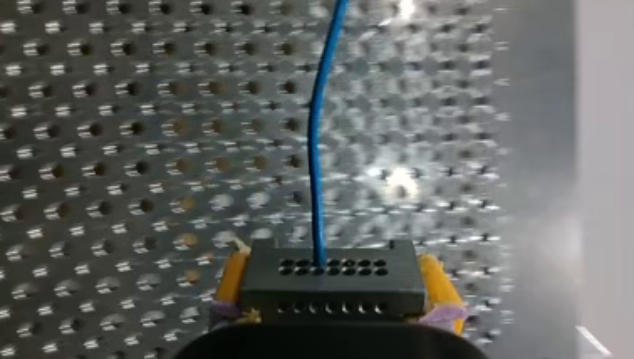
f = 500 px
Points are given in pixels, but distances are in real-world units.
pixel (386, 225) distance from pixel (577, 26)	16.4 cm
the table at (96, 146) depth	25.9 cm
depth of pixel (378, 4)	27.7 cm
